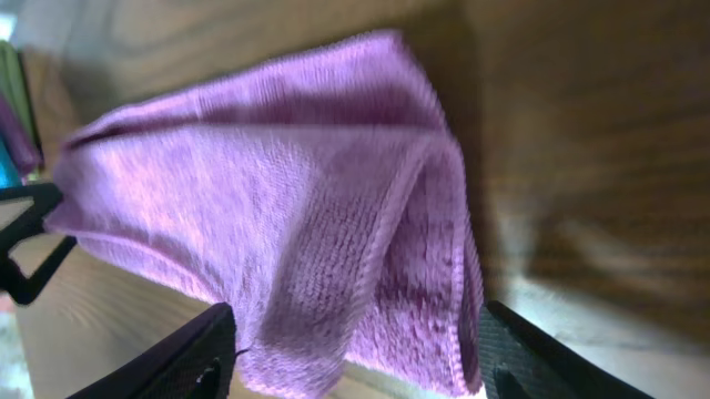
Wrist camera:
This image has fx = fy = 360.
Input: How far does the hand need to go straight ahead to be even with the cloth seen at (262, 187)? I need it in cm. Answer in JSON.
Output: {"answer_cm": 6.2}
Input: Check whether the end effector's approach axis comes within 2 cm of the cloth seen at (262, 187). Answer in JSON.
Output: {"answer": false}
